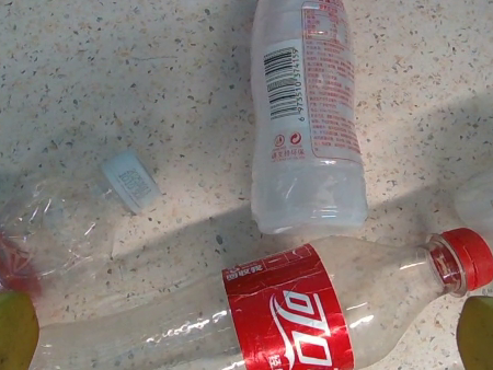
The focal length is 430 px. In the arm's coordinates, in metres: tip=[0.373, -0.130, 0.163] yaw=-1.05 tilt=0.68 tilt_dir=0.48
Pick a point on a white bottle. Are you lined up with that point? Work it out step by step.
White bottle: at (307, 168)
Spot straight below the gripper: (238, 285)
Error right in the image ≈ 0.029 m
Error up in the image ≈ 0.051 m
Image right, in the arm's axes = (cos(yaw), sin(yaw)) = (cos(-1.05), sin(-1.05)) = (0.498, -0.867)
Image up, in the arm's axes = (-sin(yaw), cos(yaw)) = (0.867, 0.498)
Move = error right · image right + error up · image up = 0.029 · (0.498, -0.867) + 0.051 · (0.867, 0.498) = (0.059, 0.000) m
Target = tip + move = (0.373, -0.130) + (0.059, 0.000) = (0.432, -0.130) m
Length of the move = √(0.059² + 0.000²) = 0.059 m
Lined up (within 0.02 m)? 0.059 ≥ 0.02, so no
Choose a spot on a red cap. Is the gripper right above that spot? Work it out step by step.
Red cap: at (472, 250)
Spot straight below the gripper: (238, 285)
Error right in the image ≈ 0.111 m
Error up in the image ≈ 0.016 m
Image right, in the arm's axes = (cos(yaw), sin(yaw)) = (cos(-1.05), sin(-1.05)) = (0.498, -0.867)
Image up, in the arm's axes = (-sin(yaw), cos(yaw)) = (0.867, 0.498)
Move = error right · image right + error up · image up = 0.111 · (0.498, -0.867) + 0.016 · (0.867, 0.498) = (0.069, -0.088) m
Target = tip + move = (0.373, -0.130) + (0.069, -0.088) = (0.442, -0.218) m
Length of the move = √(0.069² + (-0.088)²) = 0.112 m
Lined up (within 0.02 m)? 0.112 ≥ 0.02, so no
